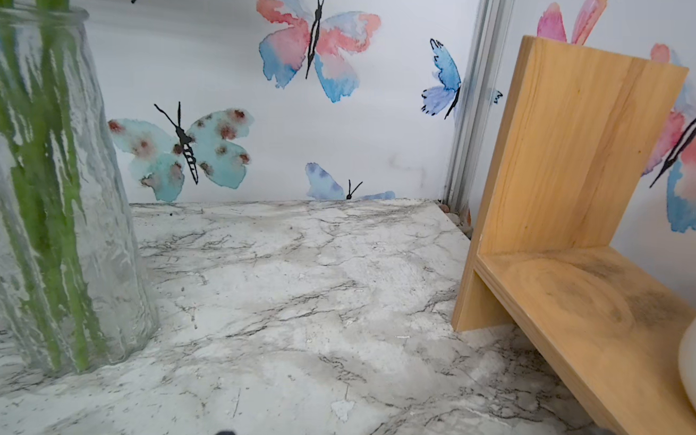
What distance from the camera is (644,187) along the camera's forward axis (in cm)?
29.6

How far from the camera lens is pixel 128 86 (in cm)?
44.3

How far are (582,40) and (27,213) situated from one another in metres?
0.471

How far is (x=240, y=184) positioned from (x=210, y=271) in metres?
0.163

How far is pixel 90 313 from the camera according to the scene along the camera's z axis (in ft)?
0.803

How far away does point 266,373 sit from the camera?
262mm

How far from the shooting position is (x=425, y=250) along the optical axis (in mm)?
430

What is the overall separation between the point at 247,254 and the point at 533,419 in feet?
0.994

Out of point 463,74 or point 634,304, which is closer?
point 634,304

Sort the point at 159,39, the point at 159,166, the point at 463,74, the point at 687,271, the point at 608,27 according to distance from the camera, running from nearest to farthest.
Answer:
the point at 687,271
the point at 608,27
the point at 159,39
the point at 159,166
the point at 463,74

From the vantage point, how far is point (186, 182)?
1.593 ft

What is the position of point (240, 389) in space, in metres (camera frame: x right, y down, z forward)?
(-0.072, 0.111, 0.250)

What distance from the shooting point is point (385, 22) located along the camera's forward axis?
47.6 centimetres

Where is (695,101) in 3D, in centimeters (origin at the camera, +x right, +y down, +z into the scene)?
(28.4, -9.0, 25.9)

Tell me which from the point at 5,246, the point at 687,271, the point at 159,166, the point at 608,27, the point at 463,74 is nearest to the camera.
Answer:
the point at 5,246

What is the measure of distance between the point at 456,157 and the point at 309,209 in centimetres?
24.7

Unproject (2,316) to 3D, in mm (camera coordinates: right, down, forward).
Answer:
(-198, 56, 239)

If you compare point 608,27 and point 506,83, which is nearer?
point 608,27

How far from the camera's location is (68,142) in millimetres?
210

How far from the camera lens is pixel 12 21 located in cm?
18.6

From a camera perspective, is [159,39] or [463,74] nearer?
[159,39]

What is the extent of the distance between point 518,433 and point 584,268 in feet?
0.450

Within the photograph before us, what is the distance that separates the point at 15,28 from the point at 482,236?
10.67 inches
